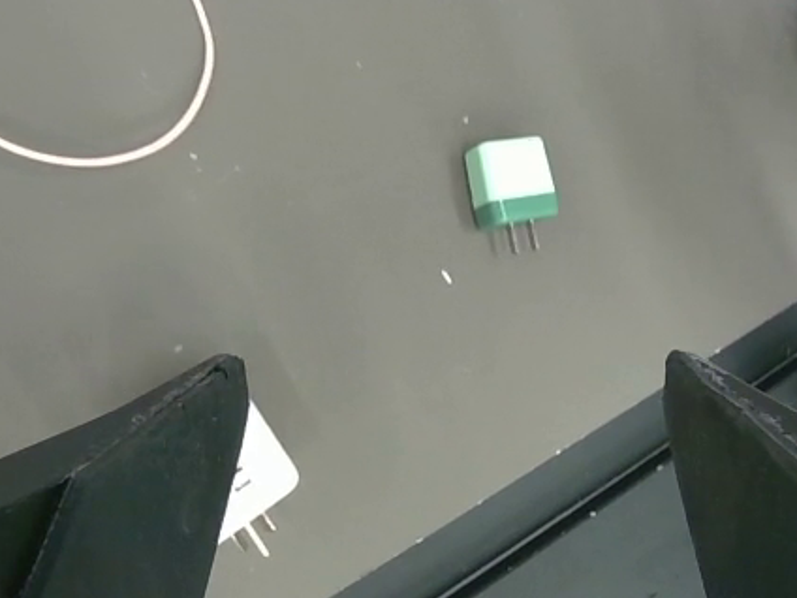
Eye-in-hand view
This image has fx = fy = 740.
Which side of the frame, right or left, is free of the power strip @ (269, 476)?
Right.
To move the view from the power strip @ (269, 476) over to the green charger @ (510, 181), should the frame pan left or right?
Right.
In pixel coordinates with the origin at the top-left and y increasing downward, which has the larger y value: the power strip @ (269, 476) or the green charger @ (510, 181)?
The power strip.
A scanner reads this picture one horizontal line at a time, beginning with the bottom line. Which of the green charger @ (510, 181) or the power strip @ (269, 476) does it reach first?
The power strip.
